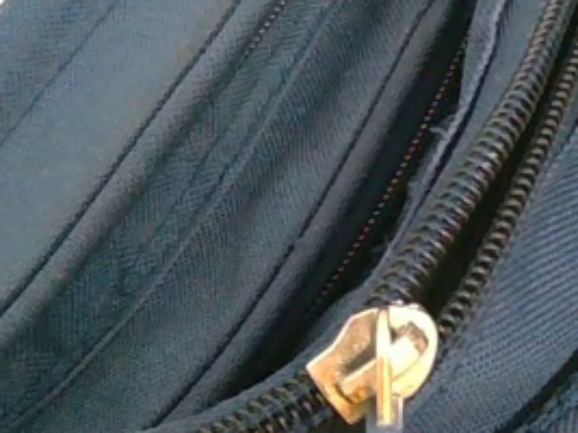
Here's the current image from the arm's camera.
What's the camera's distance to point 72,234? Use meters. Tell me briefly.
0.135 m.

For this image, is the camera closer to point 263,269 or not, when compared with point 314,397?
no

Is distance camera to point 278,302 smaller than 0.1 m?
no

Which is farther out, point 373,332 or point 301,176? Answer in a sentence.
Point 301,176 is further.

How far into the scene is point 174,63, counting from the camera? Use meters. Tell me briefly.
About 0.143 m.

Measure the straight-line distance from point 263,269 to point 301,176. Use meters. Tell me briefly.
0.017 m or so.

